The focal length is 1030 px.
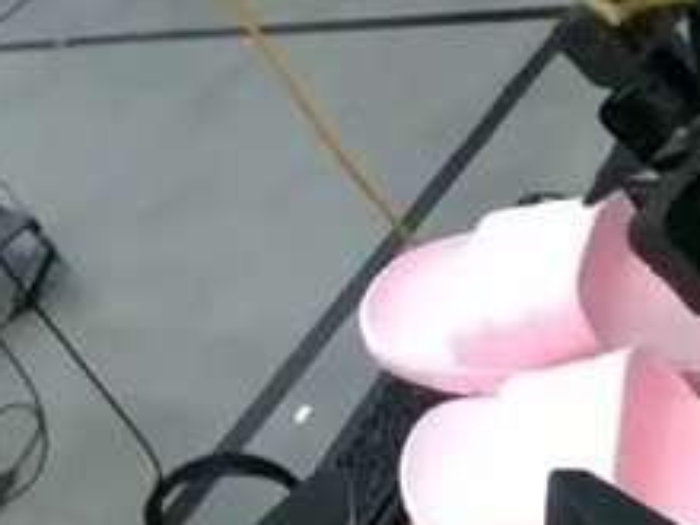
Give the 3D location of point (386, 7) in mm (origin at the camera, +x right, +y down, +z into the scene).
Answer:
(115, -808, 3341)

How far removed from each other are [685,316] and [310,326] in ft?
6.08

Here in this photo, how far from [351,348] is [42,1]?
3328mm

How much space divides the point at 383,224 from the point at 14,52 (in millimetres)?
2704

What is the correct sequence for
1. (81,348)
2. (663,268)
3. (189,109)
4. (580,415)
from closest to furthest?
1. (663,268)
2. (580,415)
3. (81,348)
4. (189,109)

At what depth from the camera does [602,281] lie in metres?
0.49

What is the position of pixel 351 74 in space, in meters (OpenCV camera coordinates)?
(0.003, -0.554, 3.105)

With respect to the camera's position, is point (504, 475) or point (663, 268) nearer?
point (663, 268)

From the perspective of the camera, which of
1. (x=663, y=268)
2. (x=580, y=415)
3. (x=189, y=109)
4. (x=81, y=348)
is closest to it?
(x=663, y=268)

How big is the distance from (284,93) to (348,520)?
10.428 ft

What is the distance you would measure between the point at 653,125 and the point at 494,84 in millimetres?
2380

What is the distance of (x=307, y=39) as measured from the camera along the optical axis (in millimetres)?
3429

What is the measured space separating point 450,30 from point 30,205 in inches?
57.43

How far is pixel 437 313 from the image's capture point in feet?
1.83

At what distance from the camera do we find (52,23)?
14.940 ft

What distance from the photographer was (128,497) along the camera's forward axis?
212.7 cm

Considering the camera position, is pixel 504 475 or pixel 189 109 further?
pixel 189 109

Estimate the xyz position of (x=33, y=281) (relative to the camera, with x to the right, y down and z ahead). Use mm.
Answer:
(-906, 58, 2941)

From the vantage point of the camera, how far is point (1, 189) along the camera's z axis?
3409 mm

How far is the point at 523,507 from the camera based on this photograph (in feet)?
1.36

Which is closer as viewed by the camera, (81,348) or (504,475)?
(504,475)

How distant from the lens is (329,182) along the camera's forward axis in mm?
2729

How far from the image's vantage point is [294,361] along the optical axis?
7.344 feet
